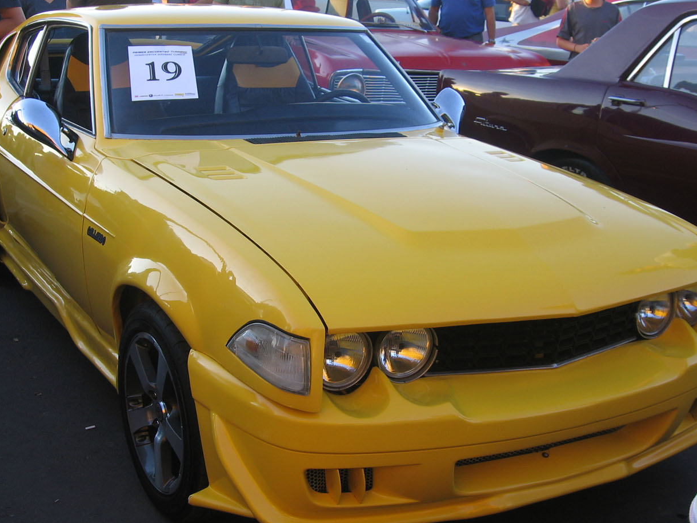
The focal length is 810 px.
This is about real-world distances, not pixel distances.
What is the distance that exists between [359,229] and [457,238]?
0.29 m

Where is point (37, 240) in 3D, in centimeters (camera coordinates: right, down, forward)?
(-135, -9, 352)

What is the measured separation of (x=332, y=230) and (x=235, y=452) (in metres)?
0.68

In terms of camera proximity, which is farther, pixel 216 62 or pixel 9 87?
pixel 9 87

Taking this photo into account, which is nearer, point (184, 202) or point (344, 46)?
point (184, 202)

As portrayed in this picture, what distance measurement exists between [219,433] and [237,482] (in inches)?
5.2

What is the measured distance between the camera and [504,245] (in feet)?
7.67

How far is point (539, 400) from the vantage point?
2.13 meters

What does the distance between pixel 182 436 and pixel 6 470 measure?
0.90 meters

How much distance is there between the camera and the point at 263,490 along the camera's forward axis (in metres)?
2.08

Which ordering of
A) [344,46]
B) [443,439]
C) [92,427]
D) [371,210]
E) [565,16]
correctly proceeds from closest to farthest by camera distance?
[443,439] → [371,210] → [92,427] → [344,46] → [565,16]

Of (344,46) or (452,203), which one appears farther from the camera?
(344,46)

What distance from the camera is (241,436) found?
6.82 ft

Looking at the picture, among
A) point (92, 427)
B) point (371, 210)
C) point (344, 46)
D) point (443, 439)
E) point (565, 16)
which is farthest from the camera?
point (565, 16)

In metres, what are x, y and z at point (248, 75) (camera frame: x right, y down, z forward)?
(-0.42, -0.79, 3.44)

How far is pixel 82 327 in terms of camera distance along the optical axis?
3.16m

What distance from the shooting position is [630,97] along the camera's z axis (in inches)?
168

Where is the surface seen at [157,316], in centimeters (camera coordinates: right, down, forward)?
(-56, 16, 238)

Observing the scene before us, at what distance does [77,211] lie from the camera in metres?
2.95

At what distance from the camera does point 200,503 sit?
2.22 m

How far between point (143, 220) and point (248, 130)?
2.88 ft

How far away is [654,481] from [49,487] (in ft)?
6.73

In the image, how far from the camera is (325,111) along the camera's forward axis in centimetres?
348
